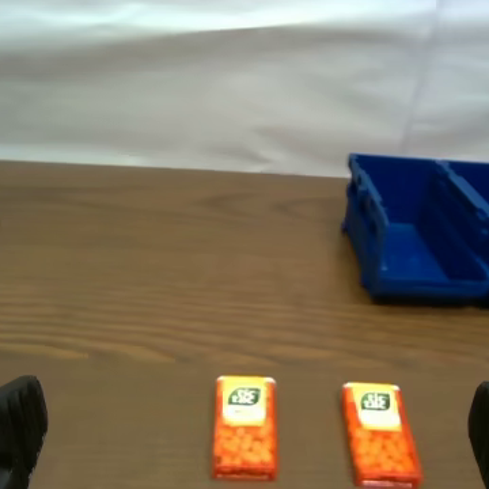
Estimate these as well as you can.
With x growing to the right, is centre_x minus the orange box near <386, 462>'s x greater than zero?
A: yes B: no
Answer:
B
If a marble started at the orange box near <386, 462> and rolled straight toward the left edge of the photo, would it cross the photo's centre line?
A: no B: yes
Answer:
B
